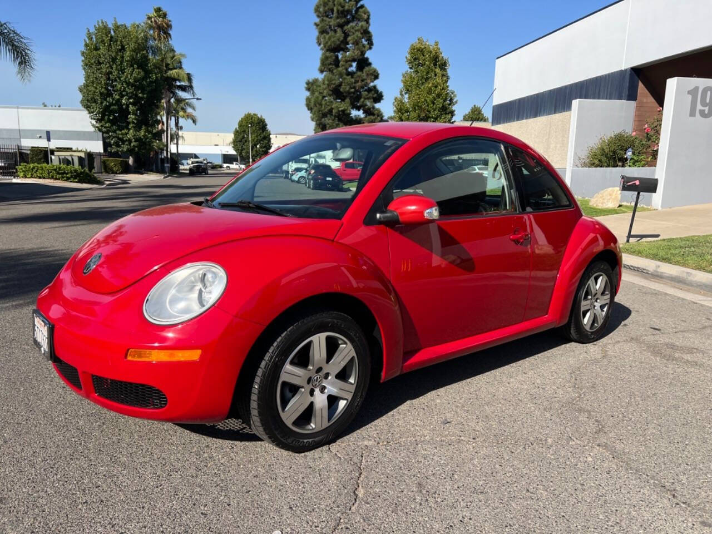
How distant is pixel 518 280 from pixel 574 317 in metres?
0.98

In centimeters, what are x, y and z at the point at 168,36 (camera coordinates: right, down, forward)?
(-1937, -2379, 5831)

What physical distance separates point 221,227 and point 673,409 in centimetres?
294

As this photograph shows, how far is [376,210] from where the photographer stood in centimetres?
309

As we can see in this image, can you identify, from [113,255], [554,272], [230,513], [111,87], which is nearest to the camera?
[230,513]

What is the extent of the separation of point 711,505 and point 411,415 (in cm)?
150

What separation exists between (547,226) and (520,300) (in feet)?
1.91

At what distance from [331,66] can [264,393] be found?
168ft

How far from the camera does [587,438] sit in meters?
3.12

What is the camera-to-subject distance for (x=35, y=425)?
3.03 metres

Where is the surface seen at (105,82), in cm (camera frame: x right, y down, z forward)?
(-1755, -1296, 3959)

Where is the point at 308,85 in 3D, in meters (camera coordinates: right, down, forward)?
(-4.36, -16.86, 52.47)

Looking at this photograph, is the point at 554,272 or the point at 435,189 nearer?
the point at 435,189

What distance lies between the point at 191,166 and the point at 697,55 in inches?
1750

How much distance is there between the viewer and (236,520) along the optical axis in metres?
2.32

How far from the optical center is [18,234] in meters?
9.92

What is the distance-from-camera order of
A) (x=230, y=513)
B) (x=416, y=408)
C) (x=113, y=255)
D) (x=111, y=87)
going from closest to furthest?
1. (x=230, y=513)
2. (x=113, y=255)
3. (x=416, y=408)
4. (x=111, y=87)

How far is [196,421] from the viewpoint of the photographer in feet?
8.50

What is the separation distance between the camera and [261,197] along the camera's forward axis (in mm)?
3539

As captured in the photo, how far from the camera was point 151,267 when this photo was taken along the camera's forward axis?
2621 millimetres

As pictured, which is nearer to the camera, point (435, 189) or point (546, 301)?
point (435, 189)

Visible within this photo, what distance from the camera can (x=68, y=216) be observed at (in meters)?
13.1

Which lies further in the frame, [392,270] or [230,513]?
[392,270]
